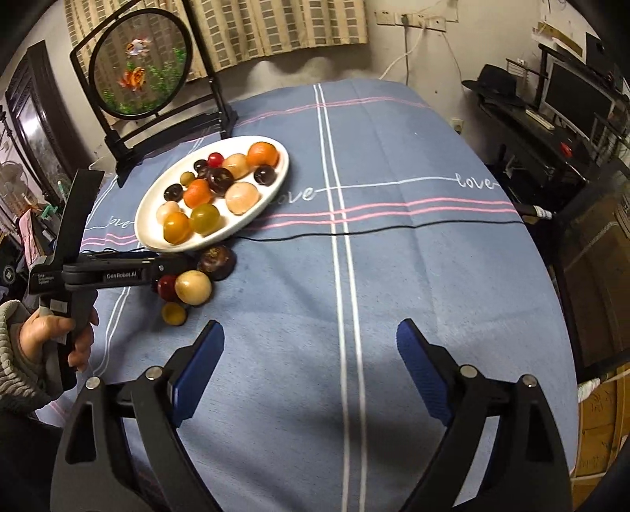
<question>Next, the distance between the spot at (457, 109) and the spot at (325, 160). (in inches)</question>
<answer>47.3 in.</answer>
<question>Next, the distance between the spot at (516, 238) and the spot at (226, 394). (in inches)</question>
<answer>13.4 in.</answer>
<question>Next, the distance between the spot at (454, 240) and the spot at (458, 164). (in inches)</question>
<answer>5.8 in.</answer>
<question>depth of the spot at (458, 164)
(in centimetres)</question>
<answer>28.4 cm.</answer>
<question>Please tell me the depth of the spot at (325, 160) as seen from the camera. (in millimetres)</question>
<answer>333 mm.</answer>
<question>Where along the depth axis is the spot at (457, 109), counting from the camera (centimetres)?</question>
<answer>96.1 cm.</answer>
